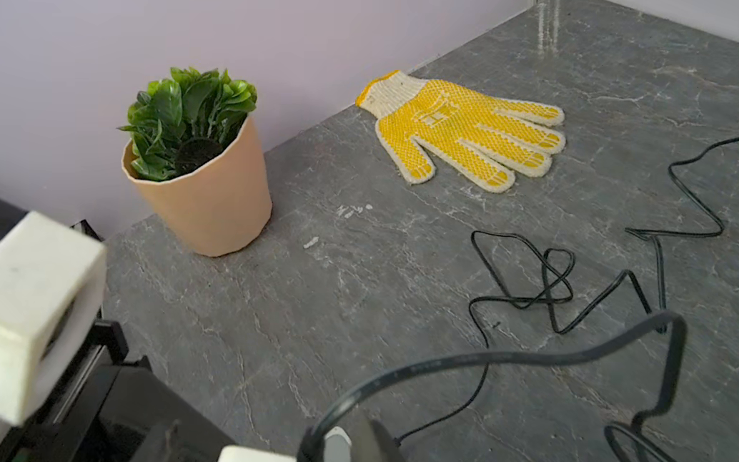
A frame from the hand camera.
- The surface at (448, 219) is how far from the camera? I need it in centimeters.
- 48.1 centimeters
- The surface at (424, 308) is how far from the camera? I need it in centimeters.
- 42.8 centimeters
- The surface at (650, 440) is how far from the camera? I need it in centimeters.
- 35.1 centimeters
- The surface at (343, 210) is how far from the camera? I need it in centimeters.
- 51.2 centimeters
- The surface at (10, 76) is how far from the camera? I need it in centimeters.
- 43.0 centimeters
